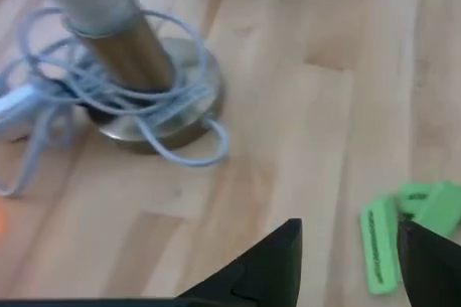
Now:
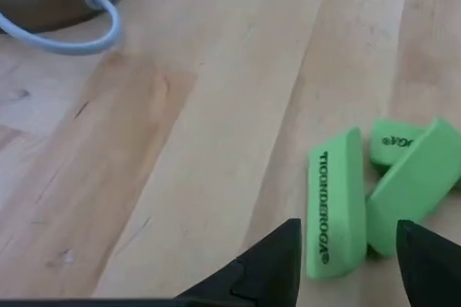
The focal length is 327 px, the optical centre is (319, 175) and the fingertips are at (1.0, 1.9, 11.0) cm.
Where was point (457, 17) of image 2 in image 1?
[453, 87]
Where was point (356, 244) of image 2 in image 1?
[397, 269]
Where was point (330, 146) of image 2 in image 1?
[373, 206]
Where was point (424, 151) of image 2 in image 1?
[436, 201]
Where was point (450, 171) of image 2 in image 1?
[455, 212]
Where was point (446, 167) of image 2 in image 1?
[452, 210]
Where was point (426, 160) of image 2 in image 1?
[438, 207]
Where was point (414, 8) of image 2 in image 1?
[420, 86]
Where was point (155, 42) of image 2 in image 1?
[249, 145]
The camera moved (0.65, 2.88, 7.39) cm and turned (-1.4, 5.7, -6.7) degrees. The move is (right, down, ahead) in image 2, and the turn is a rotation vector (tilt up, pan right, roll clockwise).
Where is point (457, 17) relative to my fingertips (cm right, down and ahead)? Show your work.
Match in image 1: (453, 87)
Lens distortion: small
Without the rotation = (453, 87) rotated by (1.4, -5.7, 6.7) degrees = (427, 96)
Parallax in y = 96 - 17 = 79 px
Pixels from centre = 96 - 175 = -79 px
Depth = (focal length * move down - pixels from centre * move ahead) / parallax = (327 * 2.88 - (-79) * 7.39) / 79 = (941.76 - (-583.81)) / 79 = 1525.57 / 79 = 19.3 cm
Right of the camera ~ 8.3 cm
Down from the camera ~ -9.5 cm
Offset = (right, down, depth) - fingertips = (8.3, -9.5, 19.3) - (1.0, 1.9, 11.0) = (7.3, -11.4, 8.3) cm
Between the fingers? no
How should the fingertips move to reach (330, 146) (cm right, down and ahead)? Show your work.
Match in image 1: (373, 206)
Lens distortion: small
Without the rotation = (373, 206) rotated by (1.4, -5.7, 6.7) degrees = (337, 202)
Parallax in y = 202 - 146 = 56 px
Pixels from centre = 202 - 175 = 27 px
Depth = (focal length * move down - pixels from centre * move ahead) / parallax = (327 * 2.88 - 27 * 7.39) / 56 = (941.76 - 199.53) / 56 = 742.23 / 56 = 13.3 cm
Right of the camera = (x - centre x) * depth / focal length = (330 - 319) * 13.3 / 327 = 0.4 cm
Down from the camera = (y - centre y) * depth / focal length = (146 - 175) * 13.3 / 327 = -1.2 cm
Offset = (right, down, depth) - fingertips = (0.4, -1.2, 13.3) - (1.0, 1.9, 11.0) = (-0.6, -3.1, 2.3) cm
Between the fingers? no
